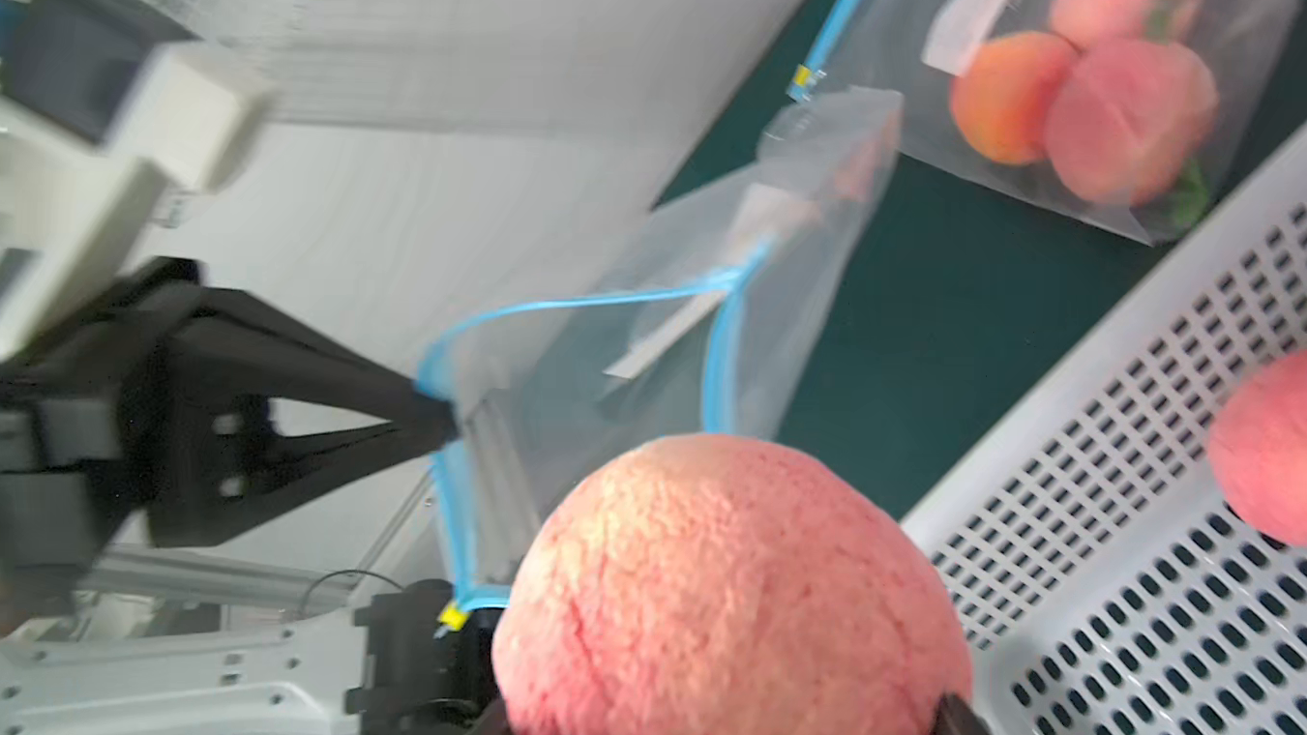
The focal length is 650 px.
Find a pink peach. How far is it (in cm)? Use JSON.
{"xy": [1137, 100], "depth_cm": 31.1}
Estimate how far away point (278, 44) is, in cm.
47.3
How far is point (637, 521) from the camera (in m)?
0.09
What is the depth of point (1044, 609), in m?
0.31
